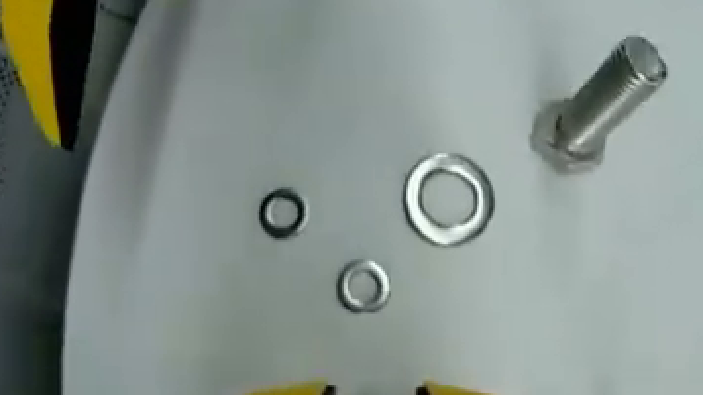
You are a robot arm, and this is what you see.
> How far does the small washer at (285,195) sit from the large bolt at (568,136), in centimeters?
Roughly 11.1 cm
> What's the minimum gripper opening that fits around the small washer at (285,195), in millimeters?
Roughly 19 mm
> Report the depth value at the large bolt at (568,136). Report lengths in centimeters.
Roughly 14.4 cm
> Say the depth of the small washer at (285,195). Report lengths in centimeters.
Roughly 15.7 cm
